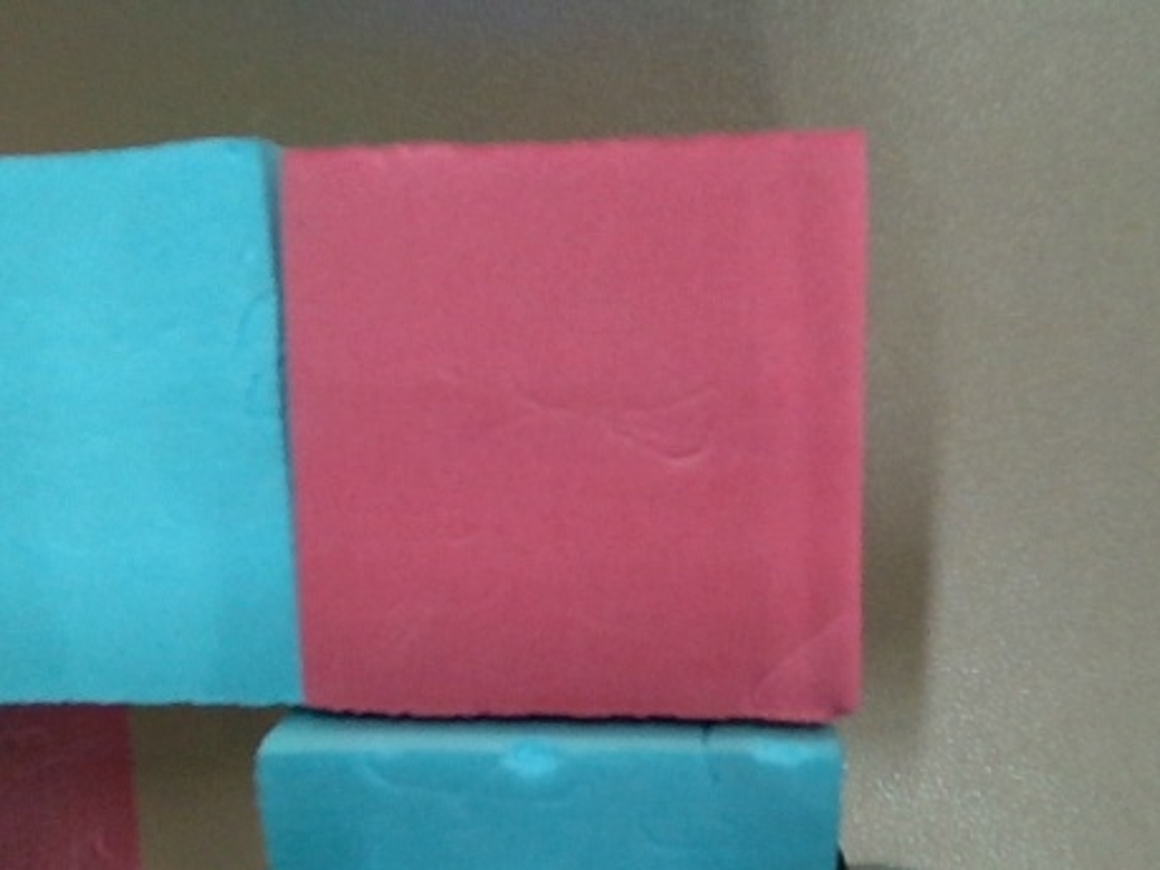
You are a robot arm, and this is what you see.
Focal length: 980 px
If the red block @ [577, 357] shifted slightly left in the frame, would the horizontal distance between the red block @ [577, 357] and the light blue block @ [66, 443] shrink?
yes
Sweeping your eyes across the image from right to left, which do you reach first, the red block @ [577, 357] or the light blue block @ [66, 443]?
the red block
